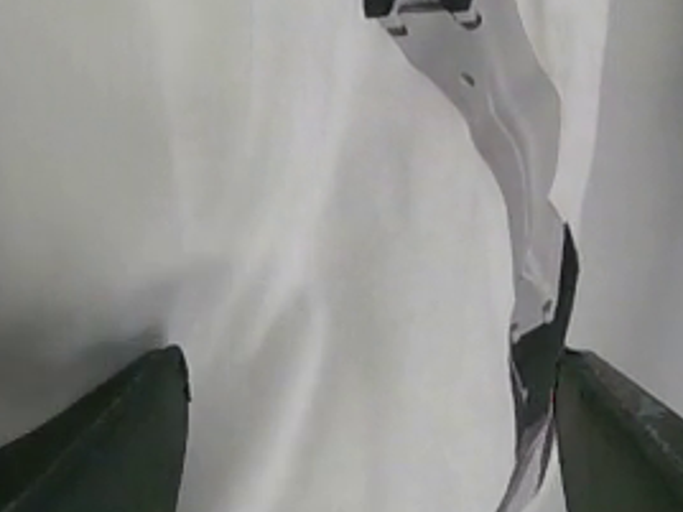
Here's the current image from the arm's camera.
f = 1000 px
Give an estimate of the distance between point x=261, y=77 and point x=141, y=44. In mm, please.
33 millimeters
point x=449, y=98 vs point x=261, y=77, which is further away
Point x=449, y=98
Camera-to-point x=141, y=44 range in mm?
132 millimeters
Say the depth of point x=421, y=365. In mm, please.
207 millimeters
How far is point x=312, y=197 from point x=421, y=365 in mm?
47 millimeters
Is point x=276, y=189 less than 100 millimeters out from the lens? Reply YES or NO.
NO
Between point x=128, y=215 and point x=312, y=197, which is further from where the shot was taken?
Point x=312, y=197
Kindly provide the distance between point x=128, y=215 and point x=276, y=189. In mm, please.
36 millimeters
